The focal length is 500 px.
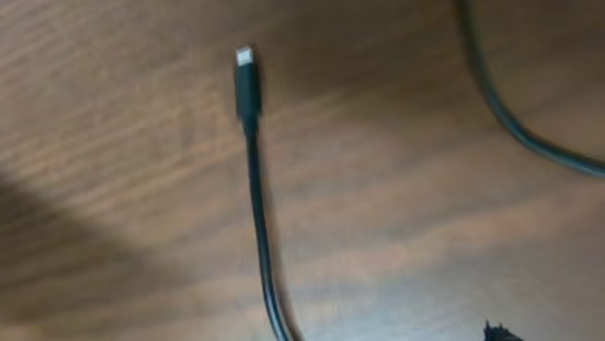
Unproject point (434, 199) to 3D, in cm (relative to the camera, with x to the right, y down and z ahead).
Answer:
(5.4, 1.2, 20.7)

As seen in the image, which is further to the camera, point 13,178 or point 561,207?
point 13,178

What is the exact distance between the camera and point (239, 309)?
0.216 metres

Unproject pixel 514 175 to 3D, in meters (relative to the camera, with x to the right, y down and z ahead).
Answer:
(0.084, 0.002, 0.204)

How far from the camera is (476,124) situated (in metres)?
0.206

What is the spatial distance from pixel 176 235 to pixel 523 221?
14.6 cm

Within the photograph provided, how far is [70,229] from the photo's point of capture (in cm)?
22.8

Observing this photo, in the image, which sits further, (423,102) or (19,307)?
(19,307)

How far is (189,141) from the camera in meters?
0.222

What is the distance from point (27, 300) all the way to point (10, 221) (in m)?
0.039

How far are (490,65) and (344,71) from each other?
58 millimetres

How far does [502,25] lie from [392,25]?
0.043 metres

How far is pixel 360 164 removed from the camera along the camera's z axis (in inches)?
8.34

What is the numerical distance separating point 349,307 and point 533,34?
132mm

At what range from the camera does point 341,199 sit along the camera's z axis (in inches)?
8.35

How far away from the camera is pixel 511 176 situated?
8.02 inches

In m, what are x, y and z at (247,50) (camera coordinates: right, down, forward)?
(-0.024, -0.051, 0.216)

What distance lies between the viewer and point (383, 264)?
0.684 ft

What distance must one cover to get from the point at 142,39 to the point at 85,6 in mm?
33

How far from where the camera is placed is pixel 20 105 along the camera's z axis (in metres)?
0.234

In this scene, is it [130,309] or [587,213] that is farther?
[130,309]
